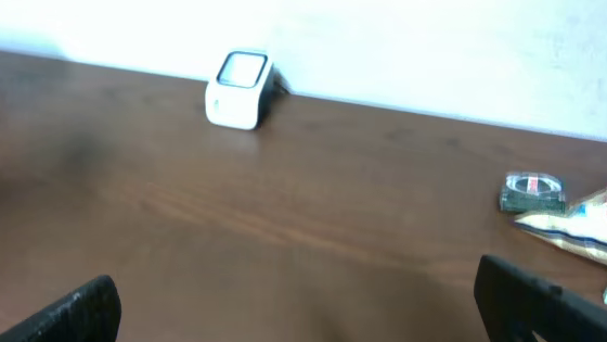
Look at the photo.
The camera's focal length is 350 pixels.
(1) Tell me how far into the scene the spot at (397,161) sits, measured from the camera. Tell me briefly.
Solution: Looks like 0.517 meters.
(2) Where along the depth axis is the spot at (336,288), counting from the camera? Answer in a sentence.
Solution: The spot at (336,288) sits about 0.352 meters away.
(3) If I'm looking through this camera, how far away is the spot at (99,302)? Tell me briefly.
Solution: Looks like 0.084 meters.
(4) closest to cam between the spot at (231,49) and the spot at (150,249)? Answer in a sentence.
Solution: The nearer one is the spot at (150,249).
